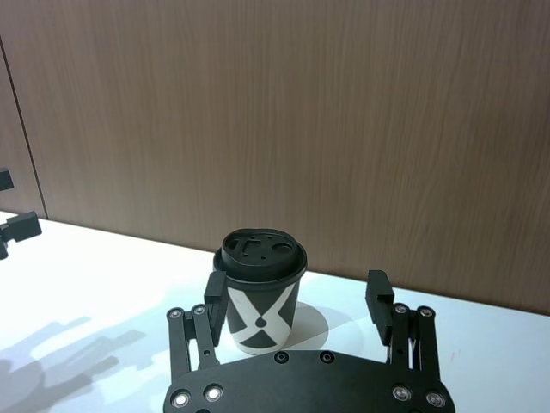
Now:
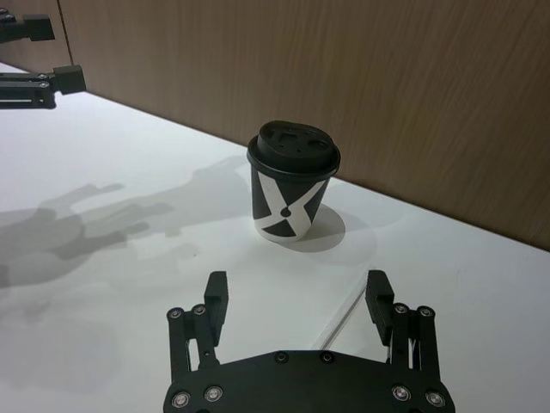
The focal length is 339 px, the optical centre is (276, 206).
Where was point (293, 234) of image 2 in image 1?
[273, 343]
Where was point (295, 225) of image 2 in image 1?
[273, 334]
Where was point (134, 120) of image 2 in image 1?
[104, 243]
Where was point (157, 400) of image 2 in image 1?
out of view
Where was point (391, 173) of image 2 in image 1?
[363, 258]
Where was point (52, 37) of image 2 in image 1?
[11, 186]
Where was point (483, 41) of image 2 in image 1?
[414, 131]
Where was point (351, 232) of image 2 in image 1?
[334, 329]
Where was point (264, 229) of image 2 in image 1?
[242, 343]
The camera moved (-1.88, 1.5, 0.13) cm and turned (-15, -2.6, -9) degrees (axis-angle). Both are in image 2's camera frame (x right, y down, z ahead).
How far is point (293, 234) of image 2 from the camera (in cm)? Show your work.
Same point in image 1: (273, 343)
Lens distortion: small
Without the rotation = (273, 343) rotated by (15, 2.6, 9) degrees = (275, 247)
Parallax in x = 275 - 293 = -18 px
Pixels from centre = 275 - 276 = -1 px
Depth = (focal length × move right - pixels from centre × move ahead) / parallax = (339 × (-1.88) - (-1) × 0.13) / (-18) = (-637.32 - (-0.13)) / (-18) = -637.19 / (-18) = 35.4 cm
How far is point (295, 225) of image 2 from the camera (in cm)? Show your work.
Same point in image 1: (273, 334)
Lens distortion: small
Without the rotation = (273, 334) rotated by (15, 2.6, 9) degrees = (276, 239)
Parallax in x = 276 - 295 = -19 px
Pixels from centre = 276 - 276 = 0 px
Depth = (focal length × move right - pixels from centre × move ahead) / parallax = (339 × (-1.88) - 0 × 0.13) / (-19) = (-637.32 - 0) / (-19) = -637.32 / (-19) = 33.5 cm
